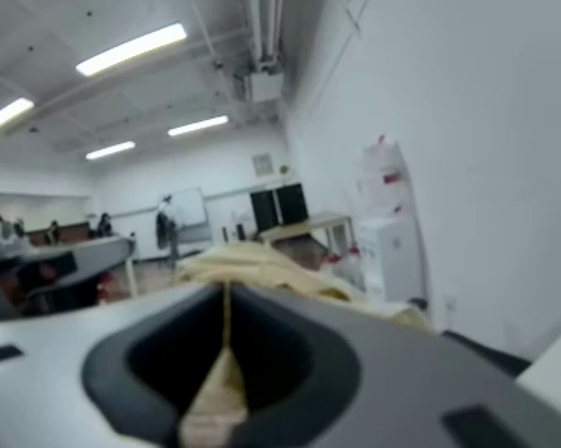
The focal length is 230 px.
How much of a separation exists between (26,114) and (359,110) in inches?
206.47

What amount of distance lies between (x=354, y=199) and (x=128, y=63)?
3586mm

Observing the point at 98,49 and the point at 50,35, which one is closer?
the point at 50,35

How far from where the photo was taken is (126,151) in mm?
5044

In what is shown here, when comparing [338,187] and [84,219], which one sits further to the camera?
[84,219]

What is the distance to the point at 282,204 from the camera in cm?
286.0

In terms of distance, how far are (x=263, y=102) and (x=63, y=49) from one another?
394.6 cm

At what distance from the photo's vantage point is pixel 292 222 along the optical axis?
9.492ft

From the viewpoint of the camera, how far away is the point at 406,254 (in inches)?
56.77

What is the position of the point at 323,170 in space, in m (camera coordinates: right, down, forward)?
(0.611, -0.728, 3.208)

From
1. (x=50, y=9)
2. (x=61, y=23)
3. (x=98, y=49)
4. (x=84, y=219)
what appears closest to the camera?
(x=50, y=9)

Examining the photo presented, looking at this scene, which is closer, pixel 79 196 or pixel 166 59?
pixel 166 59

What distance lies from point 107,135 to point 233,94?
316.2 cm

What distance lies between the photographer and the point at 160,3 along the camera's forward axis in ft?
5.414

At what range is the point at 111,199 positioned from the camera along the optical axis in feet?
16.770

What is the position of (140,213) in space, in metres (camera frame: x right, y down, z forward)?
(-3.650, -0.155, 5.350)

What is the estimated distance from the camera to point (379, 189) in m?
1.446

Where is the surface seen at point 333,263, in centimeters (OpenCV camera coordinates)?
(47.9, 35.9, 214.5)

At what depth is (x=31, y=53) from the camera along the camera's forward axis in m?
1.352

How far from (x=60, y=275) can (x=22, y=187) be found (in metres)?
5.616

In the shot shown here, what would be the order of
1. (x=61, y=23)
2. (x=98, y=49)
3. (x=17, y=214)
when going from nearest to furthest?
(x=61, y=23), (x=98, y=49), (x=17, y=214)

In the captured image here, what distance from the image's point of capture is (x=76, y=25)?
1.375 meters

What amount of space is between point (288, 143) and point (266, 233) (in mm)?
3295
